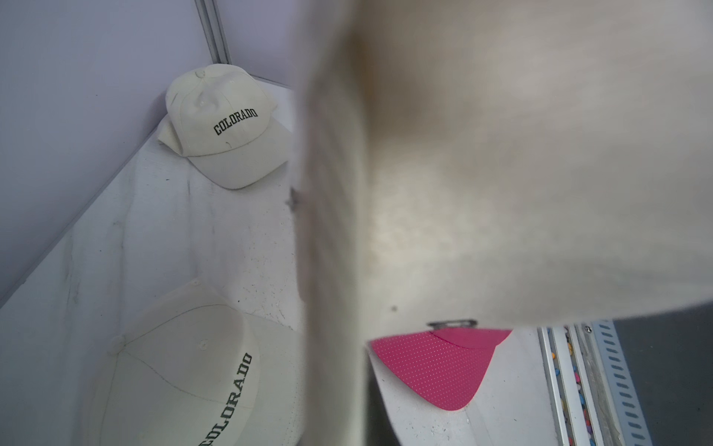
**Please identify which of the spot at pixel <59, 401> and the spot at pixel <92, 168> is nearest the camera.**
the spot at pixel <59, 401>

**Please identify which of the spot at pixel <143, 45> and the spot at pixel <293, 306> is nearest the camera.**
the spot at pixel <293, 306>

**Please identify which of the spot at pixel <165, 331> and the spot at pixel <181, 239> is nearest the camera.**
the spot at pixel <165, 331>

